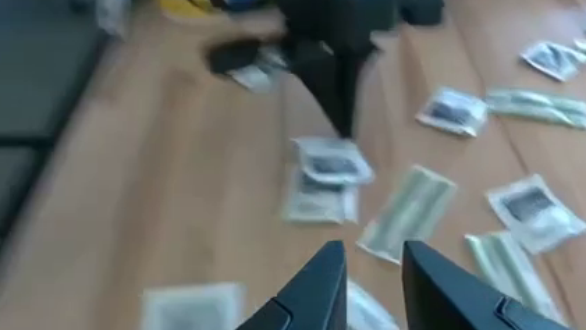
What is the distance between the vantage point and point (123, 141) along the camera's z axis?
0.397 m

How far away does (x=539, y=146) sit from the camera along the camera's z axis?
0.359m

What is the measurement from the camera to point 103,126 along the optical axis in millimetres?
412

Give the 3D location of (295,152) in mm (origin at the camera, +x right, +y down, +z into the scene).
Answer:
(3, -10, 374)

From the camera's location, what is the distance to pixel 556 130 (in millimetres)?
373

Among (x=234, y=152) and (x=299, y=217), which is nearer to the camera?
(x=299, y=217)

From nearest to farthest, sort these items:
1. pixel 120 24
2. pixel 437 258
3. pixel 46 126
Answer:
1. pixel 437 258
2. pixel 46 126
3. pixel 120 24

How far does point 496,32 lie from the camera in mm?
488

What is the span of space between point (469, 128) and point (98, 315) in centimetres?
31.0

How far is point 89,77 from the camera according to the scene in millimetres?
467

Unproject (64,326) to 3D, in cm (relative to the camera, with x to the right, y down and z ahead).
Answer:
(-13.5, 9.7, 28.0)

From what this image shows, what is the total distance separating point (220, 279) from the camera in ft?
0.967

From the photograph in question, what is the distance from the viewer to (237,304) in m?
0.281

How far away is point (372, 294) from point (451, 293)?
0.213 meters

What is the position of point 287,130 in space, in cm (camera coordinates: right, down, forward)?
(-0.4, -2.9, 39.4)

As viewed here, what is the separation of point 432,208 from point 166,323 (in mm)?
194

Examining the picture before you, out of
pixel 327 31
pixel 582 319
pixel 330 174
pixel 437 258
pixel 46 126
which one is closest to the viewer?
pixel 437 258

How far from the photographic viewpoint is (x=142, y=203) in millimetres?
345

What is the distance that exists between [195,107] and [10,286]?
19.8 centimetres

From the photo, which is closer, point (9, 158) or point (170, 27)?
point (9, 158)

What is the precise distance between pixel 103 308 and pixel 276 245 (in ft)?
0.368

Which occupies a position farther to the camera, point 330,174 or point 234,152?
point 234,152

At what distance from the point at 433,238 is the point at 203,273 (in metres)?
0.156
